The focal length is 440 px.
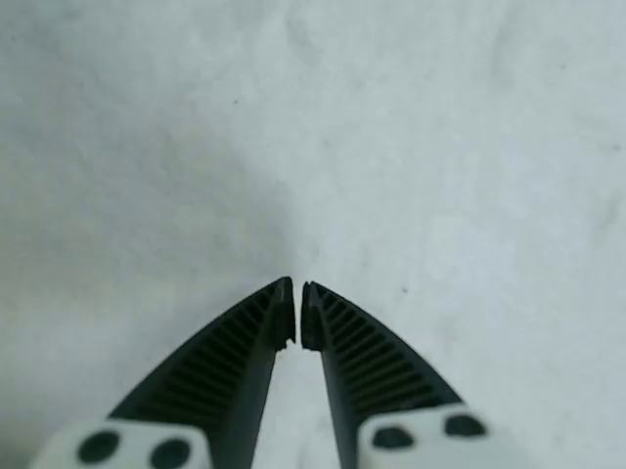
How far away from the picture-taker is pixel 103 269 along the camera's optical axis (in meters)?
0.129

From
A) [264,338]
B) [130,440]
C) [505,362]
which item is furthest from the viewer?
[505,362]

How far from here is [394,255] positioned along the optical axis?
0.447 feet

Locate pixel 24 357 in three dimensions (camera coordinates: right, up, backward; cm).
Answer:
(-9.0, -3.7, -13.4)

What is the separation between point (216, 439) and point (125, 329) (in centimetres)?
6.9

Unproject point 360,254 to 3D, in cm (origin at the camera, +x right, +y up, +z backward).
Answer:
(1.1, -0.6, -13.5)

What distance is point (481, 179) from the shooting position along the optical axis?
0.133 m

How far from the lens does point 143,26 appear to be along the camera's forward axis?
115 millimetres

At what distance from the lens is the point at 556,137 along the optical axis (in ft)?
0.433

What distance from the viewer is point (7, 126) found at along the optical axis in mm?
118

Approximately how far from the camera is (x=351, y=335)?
0.335 feet

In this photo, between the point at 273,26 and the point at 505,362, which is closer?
the point at 273,26

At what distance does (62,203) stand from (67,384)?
57mm

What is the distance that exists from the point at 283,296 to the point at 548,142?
0.297 feet

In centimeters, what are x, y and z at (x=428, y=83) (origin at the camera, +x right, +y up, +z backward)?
(3.0, 4.3, -12.5)

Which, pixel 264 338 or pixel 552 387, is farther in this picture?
pixel 552 387

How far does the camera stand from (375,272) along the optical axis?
0.449 ft

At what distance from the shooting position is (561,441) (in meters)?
0.159

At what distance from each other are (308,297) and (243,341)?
2.5 centimetres

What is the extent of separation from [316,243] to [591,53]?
9.7cm

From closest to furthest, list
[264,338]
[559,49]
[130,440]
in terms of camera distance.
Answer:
[130,440]
[264,338]
[559,49]

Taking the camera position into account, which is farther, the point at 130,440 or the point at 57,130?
the point at 57,130

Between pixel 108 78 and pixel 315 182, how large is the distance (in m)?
0.062
